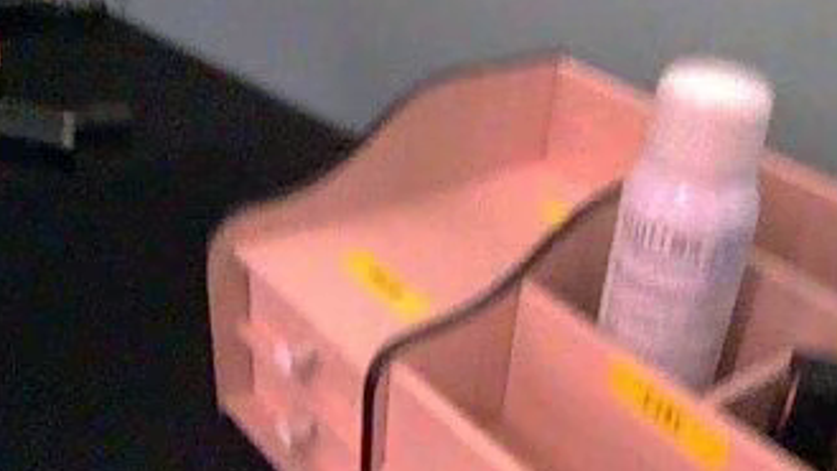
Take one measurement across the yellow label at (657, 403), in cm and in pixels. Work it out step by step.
Actual span ≈ 5.0 cm
Endpoints: (608, 364), (727, 460)
Span in the image = √((727 - 608)² + (460 - 364)²) = 153 px
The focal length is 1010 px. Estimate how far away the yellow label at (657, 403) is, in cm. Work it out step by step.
Depth = focal length · actual span / span in the image = 1010 · 5.0 / 153 = 33.0 cm
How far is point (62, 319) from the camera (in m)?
0.503
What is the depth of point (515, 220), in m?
0.453
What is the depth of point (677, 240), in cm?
30.9
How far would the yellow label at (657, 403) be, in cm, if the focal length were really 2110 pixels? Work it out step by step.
Depth = focal length · actual span / span in the image = 2110 · 5.0 / 153 = 69.0 cm
